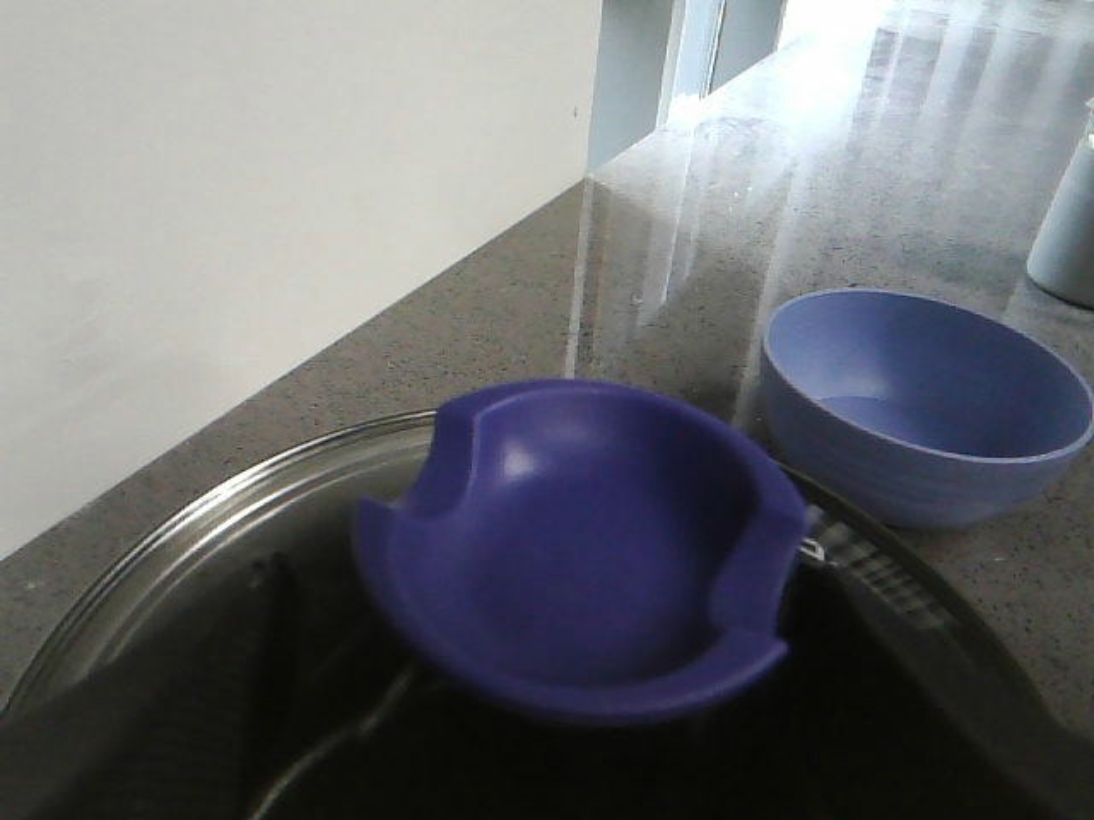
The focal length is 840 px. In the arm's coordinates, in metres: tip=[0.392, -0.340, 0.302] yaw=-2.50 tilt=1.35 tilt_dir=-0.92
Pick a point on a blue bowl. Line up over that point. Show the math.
Blue bowl: pixel (932, 414)
Where the gripper would land: (545, 615)
Error right in the image ~ 0.213 m
Error up in the image ~ 0.290 m
Image right, in the arm's axes = (cos(yaw), sin(yaw)) = (cos(-2.50), sin(-2.50)) = (-0.801, -0.598)
Image up, in the arm's axes = (-sin(yaw), cos(yaw)) = (0.598, -0.801)
Move = error right * image right + error up * image up = 0.213 * (-0.801, -0.598) + 0.290 * (0.598, -0.801) = (0.003, -0.360) m
Goal = tip + move = (0.392, -0.340) + (0.003, -0.360) = (0.395, -0.700) m
Distance to move = sqrt(0.003**2 + (-0.360)**2) = 0.360 m
Lined up before moving (within 0.02 m)? 0.360 >= 0.02, so no
